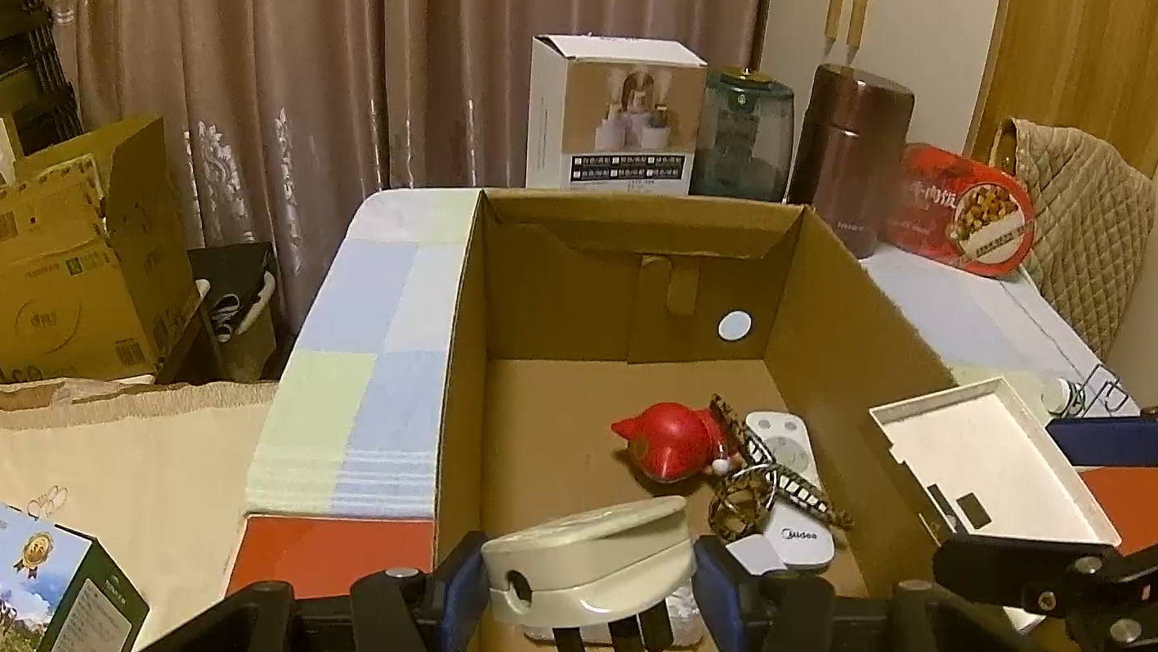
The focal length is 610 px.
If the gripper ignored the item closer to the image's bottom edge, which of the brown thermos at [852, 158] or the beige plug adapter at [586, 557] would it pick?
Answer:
The brown thermos.
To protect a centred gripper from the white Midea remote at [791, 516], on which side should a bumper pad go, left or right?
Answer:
Right.
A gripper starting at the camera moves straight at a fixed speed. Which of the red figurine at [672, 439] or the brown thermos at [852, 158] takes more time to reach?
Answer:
The brown thermos.
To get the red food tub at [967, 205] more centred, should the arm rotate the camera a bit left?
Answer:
No.
